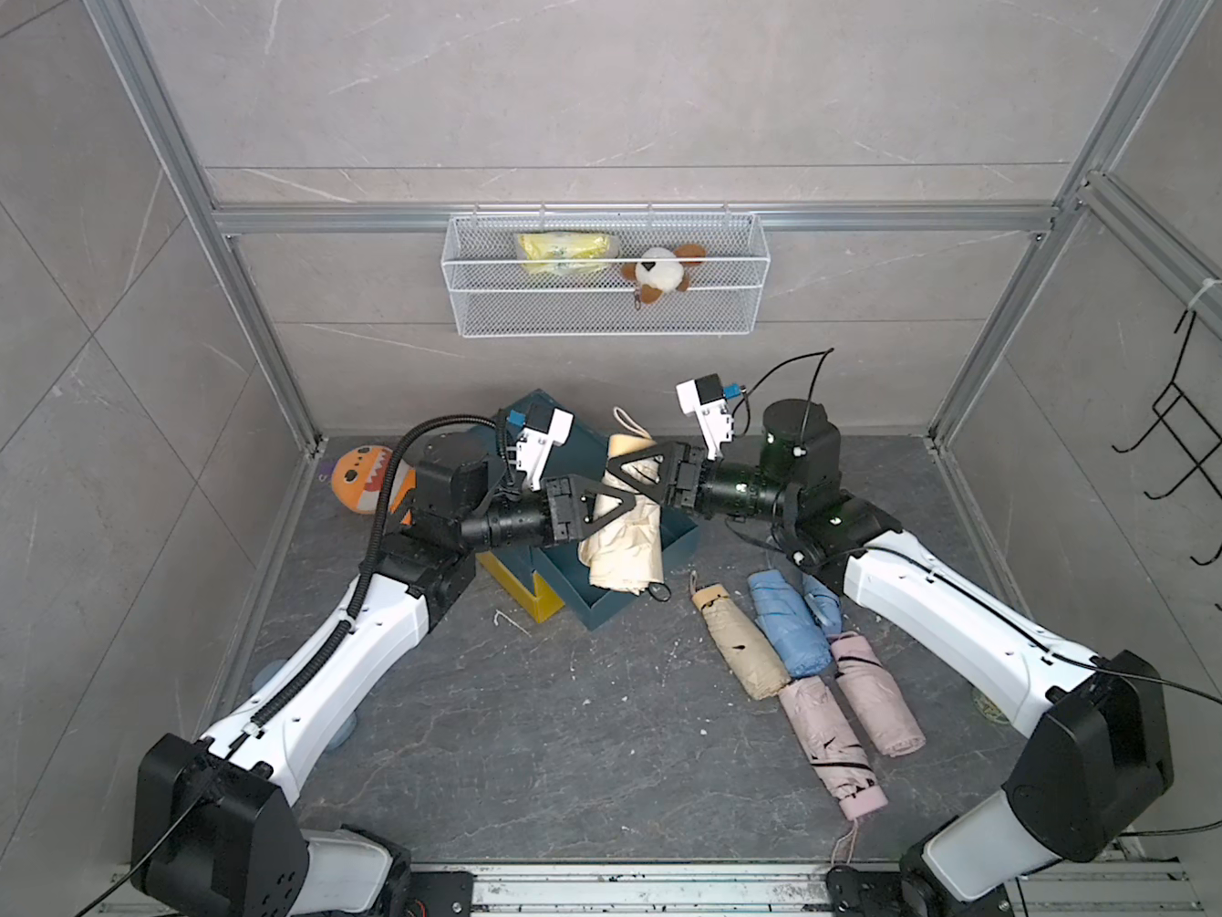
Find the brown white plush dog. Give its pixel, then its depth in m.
(659, 270), 0.871 m
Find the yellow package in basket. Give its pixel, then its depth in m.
(541, 251), 0.854 m
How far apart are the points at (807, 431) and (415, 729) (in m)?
0.64
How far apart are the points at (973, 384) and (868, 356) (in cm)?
19.2
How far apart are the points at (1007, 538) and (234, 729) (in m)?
1.15
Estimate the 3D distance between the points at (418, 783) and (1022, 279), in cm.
112.5
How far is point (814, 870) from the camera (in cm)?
78.8
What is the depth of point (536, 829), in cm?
80.9
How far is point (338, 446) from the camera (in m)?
1.23
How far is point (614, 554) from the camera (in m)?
0.68
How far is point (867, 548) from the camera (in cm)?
56.9
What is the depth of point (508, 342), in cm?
112.5
